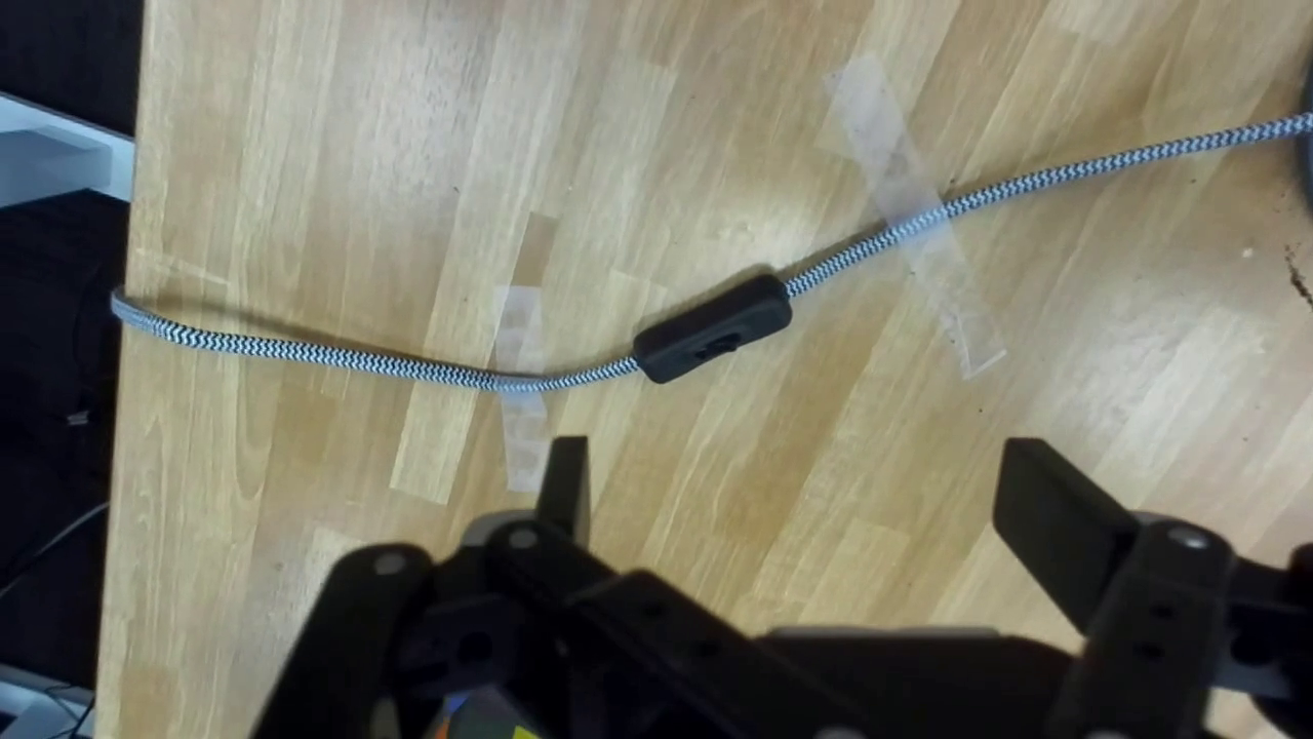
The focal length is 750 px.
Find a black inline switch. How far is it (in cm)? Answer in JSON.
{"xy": [745, 314], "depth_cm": 26.1}
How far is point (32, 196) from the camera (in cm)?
82.3
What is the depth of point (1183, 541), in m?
0.11
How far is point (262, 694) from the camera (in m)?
0.37
